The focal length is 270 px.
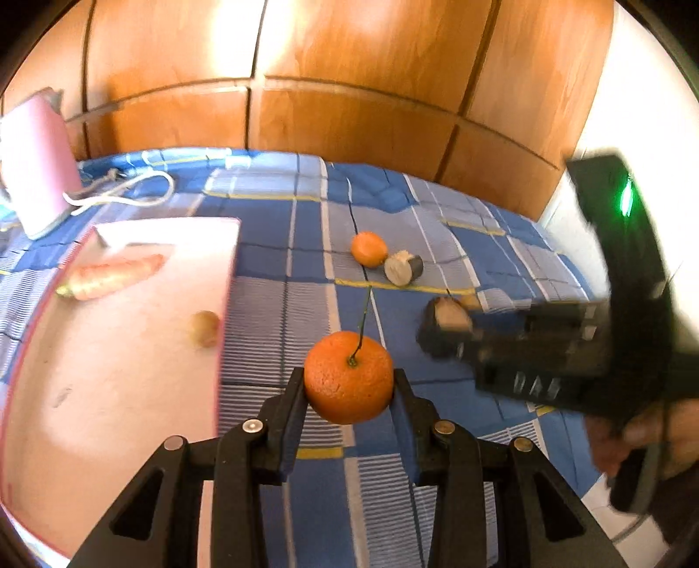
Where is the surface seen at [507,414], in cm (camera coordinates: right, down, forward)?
(13.5, 9.3, 18.2)

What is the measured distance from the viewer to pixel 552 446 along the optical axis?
163 mm

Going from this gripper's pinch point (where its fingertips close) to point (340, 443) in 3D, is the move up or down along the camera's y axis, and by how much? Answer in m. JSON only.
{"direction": "down", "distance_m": 0.051}

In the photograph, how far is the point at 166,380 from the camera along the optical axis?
0.147 meters

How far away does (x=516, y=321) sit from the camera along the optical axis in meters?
0.155

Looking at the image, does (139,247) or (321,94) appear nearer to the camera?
(139,247)

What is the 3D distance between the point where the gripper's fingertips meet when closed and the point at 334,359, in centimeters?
3.1

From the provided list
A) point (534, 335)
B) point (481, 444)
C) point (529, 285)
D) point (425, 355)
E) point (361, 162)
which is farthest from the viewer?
point (361, 162)

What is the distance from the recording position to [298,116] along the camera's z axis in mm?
376

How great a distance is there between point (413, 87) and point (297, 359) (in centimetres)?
47.9

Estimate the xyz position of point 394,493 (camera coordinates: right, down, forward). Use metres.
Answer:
(0.029, 0.115, 0.132)

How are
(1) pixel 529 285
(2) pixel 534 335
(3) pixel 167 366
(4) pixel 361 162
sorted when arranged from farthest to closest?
1. (4) pixel 361 162
2. (1) pixel 529 285
3. (3) pixel 167 366
4. (2) pixel 534 335

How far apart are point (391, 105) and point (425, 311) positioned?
15.14 inches

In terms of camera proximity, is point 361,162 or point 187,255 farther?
point 361,162

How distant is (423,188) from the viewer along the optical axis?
431mm

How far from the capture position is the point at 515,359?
0.282ft

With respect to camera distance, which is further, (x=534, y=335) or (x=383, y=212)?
(x=383, y=212)

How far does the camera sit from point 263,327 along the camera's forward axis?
0.654ft

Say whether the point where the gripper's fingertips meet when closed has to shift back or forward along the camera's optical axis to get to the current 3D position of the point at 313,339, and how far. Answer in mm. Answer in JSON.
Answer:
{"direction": "forward", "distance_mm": 72}

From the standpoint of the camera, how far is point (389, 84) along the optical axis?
0.346 metres

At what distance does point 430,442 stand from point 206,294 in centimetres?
20.2

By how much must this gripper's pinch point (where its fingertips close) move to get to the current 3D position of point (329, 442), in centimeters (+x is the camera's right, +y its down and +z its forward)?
(-1.0, 5.0, 1.9)

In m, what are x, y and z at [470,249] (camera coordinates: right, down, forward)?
(0.178, -0.079, 0.354)

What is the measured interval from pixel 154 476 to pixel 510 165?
71.5cm

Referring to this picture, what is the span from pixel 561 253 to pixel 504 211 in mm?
176

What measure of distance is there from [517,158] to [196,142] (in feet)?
2.232

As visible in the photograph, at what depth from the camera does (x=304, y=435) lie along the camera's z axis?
14.8 cm
